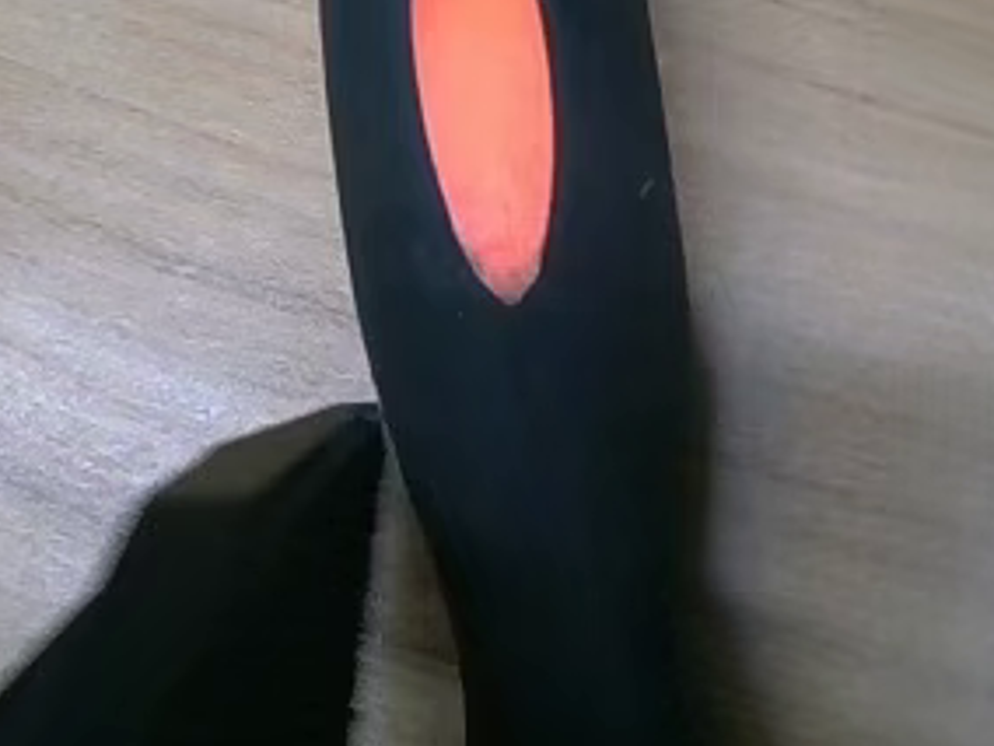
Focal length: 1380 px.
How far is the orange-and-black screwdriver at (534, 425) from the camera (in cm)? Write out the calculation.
True size ≈ 2.1 cm
Edges: (395, 445), (690, 403)
Apparent size = √((690 - 395)² + (445 - 403)²) = 298 px
Depth = focal length · true size / apparent size = 1380 · 2.1 / 298 = 9.7 cm
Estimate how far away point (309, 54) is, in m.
0.12
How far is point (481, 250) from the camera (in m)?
0.09
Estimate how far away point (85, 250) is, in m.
0.12
